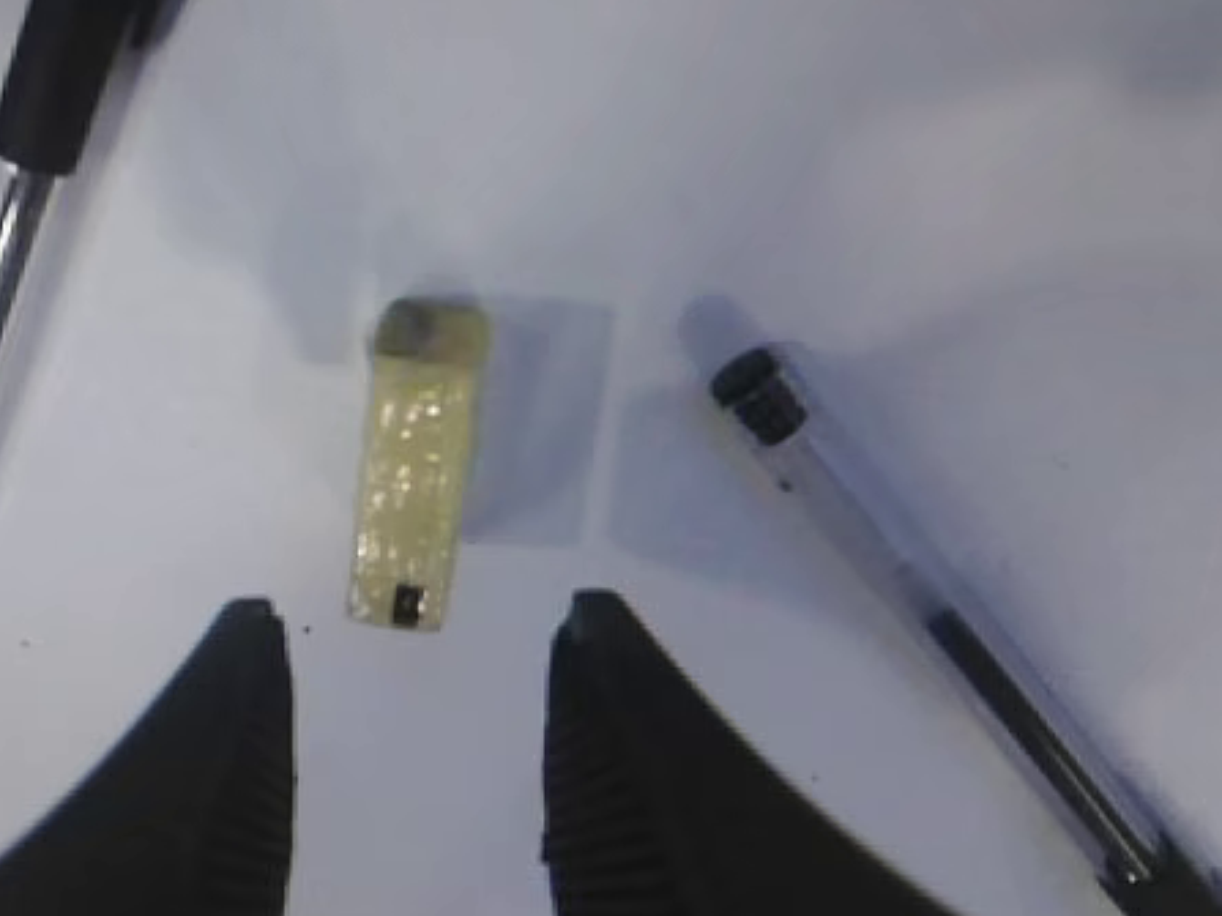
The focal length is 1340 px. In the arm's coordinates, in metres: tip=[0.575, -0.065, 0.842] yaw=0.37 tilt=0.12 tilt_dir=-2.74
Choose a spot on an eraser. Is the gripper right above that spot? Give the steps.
Eraser: pixel (419, 460)
Spot straight below the gripper: (434, 490)
Gap right in the image ≈ -0.002 m
Gap up in the image ≈ 0.003 m
Image right, in the arm's axes = (cos(yaw), sin(yaw)) = (cos(0.37), sin(0.37)) = (0.932, 0.362)
Image up, in the arm's axes = (-sin(yaw), cos(yaw)) = (-0.362, 0.932)
Move = gap right × image right + gap up × image up = -0.002 × (0.932, 0.362) + 0.003 × (-0.362, 0.932) = (-0.003, 0.002) m
New position = tip + move = (0.575, -0.065) + (-0.003, 0.002) = (0.572, -0.063) m
Length of the move = √((-0.003)² + 0.002²) = 0.004 m
Lined up (within 0.02 m)? 0.004 < 0.02, so yes
